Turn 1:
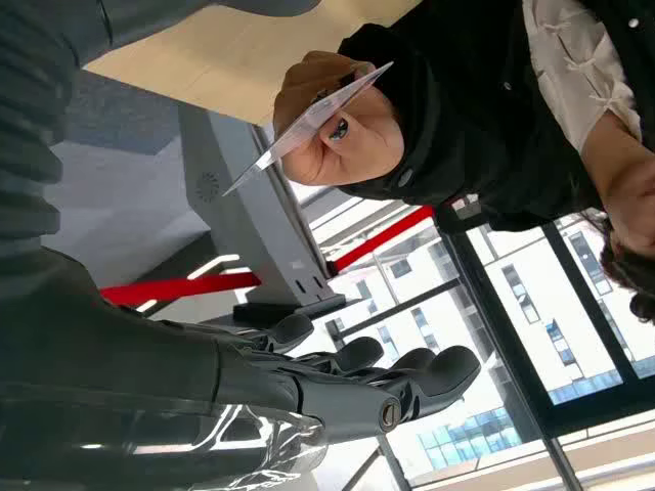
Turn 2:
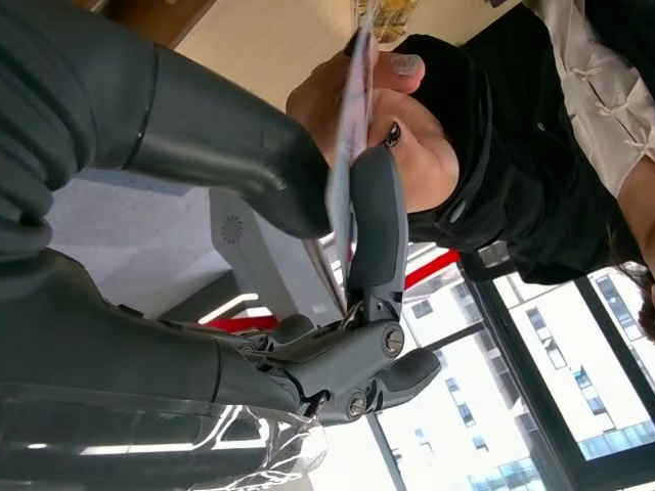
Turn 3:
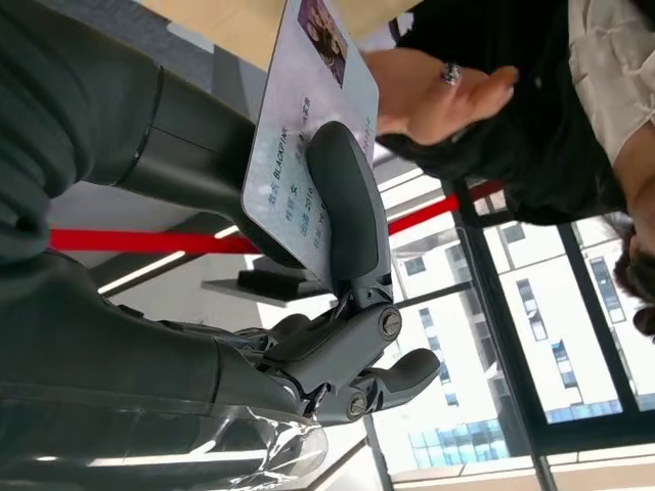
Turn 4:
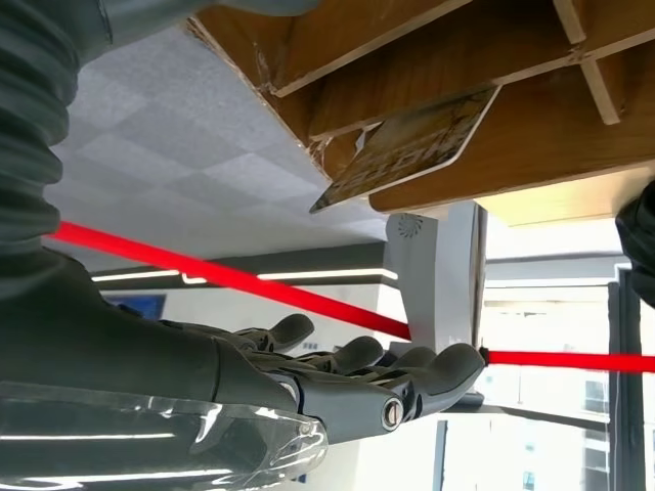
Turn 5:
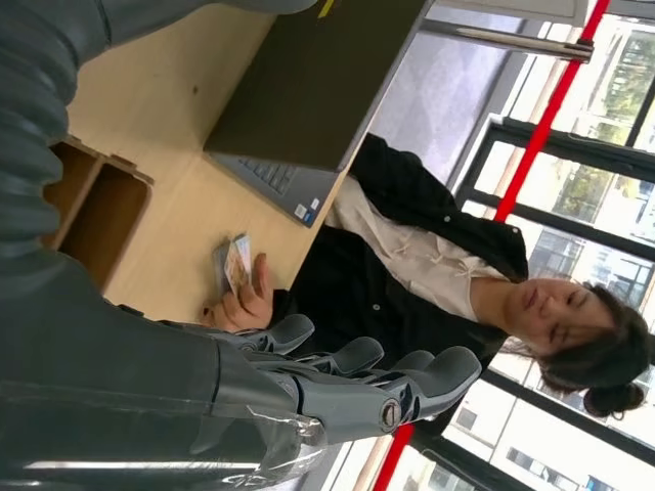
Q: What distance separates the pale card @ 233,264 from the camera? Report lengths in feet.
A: about 1.8 feet
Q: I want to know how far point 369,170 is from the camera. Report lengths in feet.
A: about 2.8 feet
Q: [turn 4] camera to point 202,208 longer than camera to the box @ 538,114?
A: yes
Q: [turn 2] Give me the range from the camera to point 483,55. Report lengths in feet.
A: about 2.2 feet
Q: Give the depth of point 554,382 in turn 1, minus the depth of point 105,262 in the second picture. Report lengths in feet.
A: 2.7 feet
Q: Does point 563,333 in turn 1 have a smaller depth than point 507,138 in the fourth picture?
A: no
